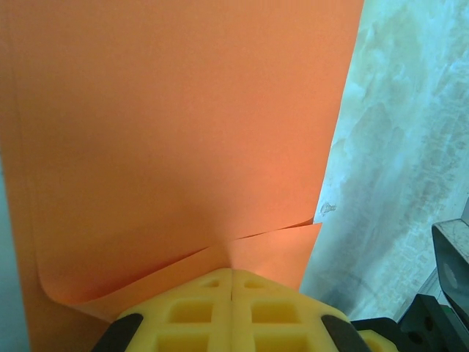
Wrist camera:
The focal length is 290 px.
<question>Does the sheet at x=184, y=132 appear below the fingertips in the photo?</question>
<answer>no</answer>
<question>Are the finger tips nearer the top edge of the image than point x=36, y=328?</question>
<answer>yes</answer>
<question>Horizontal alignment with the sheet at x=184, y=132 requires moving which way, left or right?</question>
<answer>left</answer>
